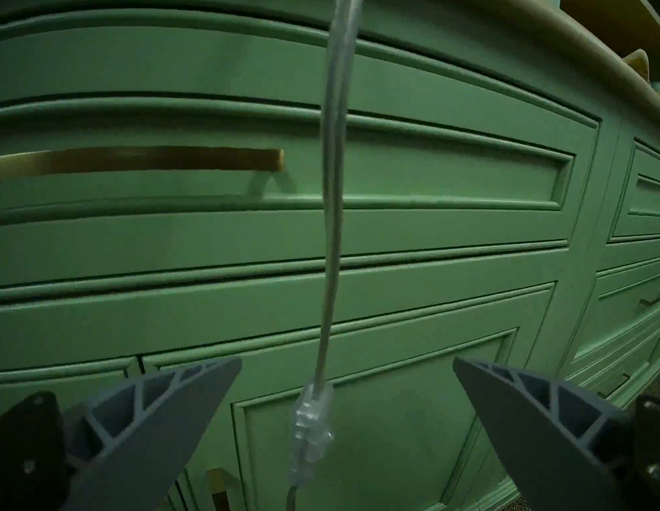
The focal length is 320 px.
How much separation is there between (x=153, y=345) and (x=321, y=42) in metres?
0.189

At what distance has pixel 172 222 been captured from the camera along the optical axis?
162 mm

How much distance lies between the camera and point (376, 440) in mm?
306

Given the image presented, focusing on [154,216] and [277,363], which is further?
[277,363]

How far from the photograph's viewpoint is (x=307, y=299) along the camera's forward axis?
209mm

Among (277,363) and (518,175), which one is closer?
(277,363)

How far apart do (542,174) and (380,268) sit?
7.21 inches

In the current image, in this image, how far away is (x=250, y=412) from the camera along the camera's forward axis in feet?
0.743

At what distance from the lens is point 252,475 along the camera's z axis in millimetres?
252

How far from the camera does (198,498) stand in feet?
0.760

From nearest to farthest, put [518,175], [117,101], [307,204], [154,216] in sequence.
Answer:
1. [117,101]
2. [154,216]
3. [307,204]
4. [518,175]

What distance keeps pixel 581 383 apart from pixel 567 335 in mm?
223

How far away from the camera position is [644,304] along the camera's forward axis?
54.7cm

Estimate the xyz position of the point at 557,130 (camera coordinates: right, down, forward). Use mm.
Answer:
(198, -111, 254)

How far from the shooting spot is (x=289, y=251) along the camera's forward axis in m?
0.193

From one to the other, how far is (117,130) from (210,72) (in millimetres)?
51

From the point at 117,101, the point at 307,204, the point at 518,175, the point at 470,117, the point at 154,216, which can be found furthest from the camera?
the point at 518,175

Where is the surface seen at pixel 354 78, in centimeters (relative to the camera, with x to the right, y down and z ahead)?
(1.3, -9.7, 17.3)

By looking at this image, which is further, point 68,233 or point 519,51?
point 519,51

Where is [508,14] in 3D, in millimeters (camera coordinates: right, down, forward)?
(116, -161, 184)

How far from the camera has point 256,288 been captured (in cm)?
19.2

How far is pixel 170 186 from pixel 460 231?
0.202m

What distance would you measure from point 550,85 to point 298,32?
8.31 inches
